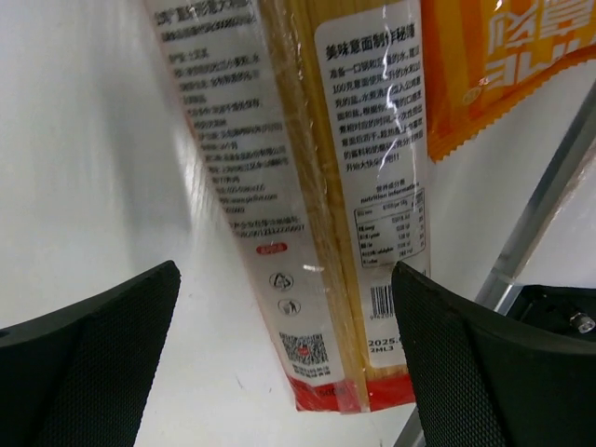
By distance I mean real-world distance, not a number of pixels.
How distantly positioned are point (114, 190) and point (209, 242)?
0.05m

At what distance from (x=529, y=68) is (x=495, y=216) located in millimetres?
84

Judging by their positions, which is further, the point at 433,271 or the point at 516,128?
the point at 433,271

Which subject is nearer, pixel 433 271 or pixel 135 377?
pixel 135 377

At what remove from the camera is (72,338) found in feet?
0.27

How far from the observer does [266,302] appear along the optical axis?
17.0 centimetres

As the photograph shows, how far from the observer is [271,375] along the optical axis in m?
0.23

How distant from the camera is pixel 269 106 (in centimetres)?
11.9

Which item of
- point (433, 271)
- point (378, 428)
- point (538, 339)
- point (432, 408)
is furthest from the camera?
point (378, 428)

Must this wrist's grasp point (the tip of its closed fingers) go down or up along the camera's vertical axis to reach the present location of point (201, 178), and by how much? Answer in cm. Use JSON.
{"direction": "up", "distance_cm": 3.7}

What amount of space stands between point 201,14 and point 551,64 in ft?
0.37

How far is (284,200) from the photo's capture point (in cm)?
13.8

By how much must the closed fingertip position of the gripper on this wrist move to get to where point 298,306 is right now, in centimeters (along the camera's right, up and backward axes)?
(0.6, -2.0, -1.8)

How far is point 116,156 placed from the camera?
0.473 ft

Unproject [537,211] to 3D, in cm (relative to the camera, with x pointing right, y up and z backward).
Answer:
(12.3, 0.8, -18.5)

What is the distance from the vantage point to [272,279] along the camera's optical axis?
16.0cm

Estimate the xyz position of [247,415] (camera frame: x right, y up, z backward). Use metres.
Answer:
(-0.034, -0.126, -0.243)

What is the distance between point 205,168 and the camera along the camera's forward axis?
0.14 metres

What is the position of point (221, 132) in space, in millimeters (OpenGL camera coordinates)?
(-26, 32, -126)

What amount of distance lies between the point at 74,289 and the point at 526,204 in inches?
8.90

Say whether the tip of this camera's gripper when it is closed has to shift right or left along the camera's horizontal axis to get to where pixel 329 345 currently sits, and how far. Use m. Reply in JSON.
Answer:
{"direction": "right", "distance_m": 0.021}

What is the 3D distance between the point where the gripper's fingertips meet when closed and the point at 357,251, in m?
0.03

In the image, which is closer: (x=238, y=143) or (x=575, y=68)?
(x=238, y=143)

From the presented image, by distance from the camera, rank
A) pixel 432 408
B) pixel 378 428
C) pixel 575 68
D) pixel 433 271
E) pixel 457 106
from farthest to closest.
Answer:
pixel 378 428 → pixel 433 271 → pixel 575 68 → pixel 457 106 → pixel 432 408

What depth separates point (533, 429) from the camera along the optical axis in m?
0.07

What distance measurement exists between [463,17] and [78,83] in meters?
0.13

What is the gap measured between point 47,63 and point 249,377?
7.35 inches
